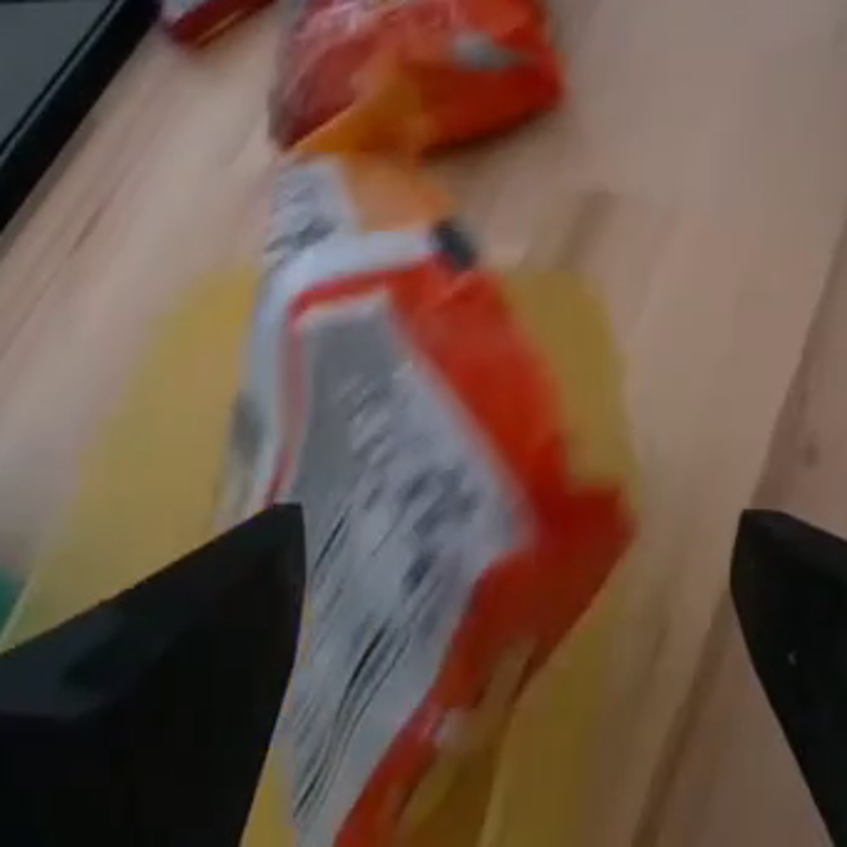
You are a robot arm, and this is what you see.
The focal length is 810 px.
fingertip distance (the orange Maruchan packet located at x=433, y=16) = 23 cm
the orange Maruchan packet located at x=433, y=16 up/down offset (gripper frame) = up 9 cm
